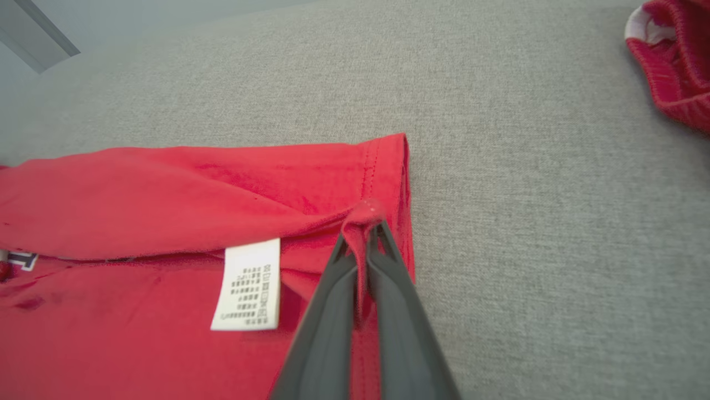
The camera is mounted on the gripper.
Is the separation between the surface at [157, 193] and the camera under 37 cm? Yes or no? yes
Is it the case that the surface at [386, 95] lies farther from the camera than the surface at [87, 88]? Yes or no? no
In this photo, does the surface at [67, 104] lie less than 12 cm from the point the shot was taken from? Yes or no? no
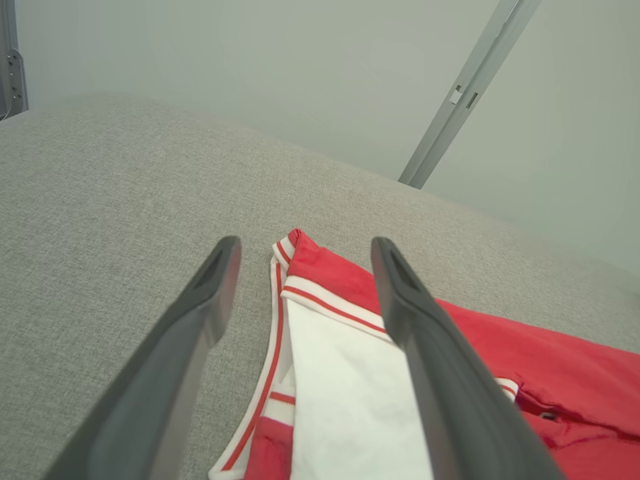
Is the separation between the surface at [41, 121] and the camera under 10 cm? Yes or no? no
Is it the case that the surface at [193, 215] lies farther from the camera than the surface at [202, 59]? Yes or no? no
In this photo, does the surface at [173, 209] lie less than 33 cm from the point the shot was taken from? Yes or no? yes
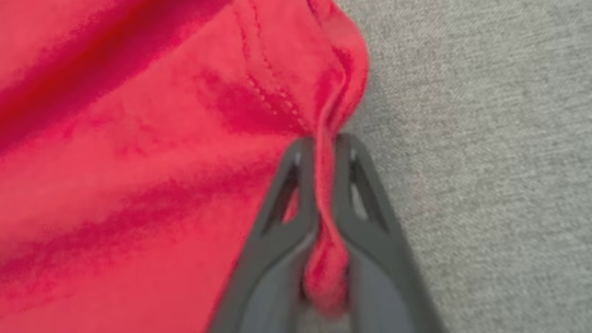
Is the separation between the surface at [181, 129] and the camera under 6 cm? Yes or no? no
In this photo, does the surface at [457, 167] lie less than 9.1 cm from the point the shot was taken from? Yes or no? no
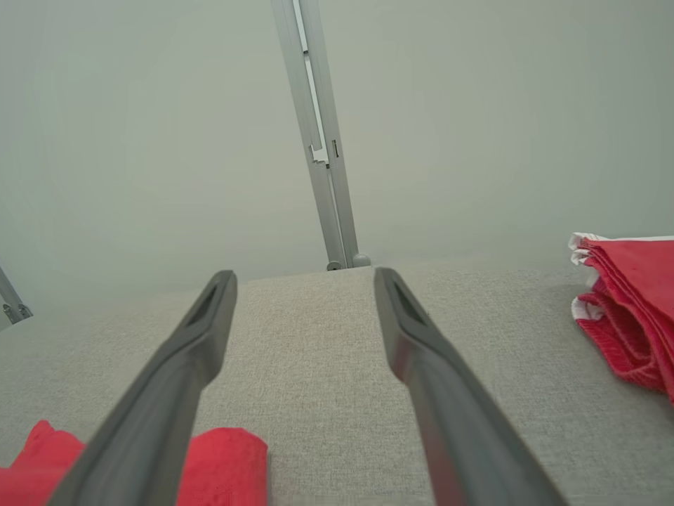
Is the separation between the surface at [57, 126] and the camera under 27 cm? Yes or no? no
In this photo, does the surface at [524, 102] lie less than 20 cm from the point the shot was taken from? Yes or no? no
